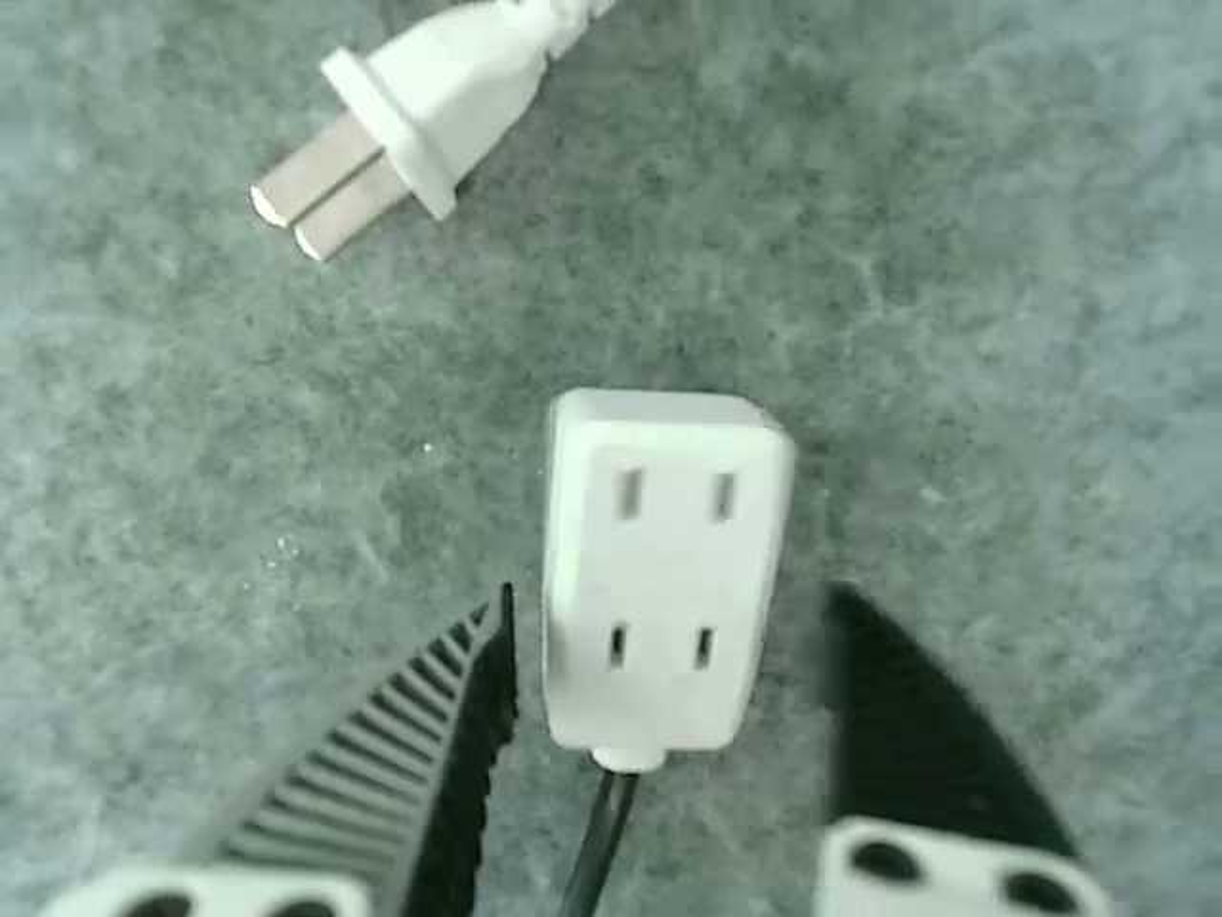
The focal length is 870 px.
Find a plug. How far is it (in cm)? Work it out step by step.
Location: (669, 482)
Edge pixels: (544, 577), (773, 587)
Size in pixels = √((773 - 544)² + (587 - 577)²) = 229 px
True size ≈ 3.0 cm
Depth = focal length · true size / size in pixels = 870 · 3.0 / 229 = 11.4 cm
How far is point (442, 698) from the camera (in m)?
0.10
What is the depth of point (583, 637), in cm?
11.4
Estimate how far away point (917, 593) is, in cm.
12.9
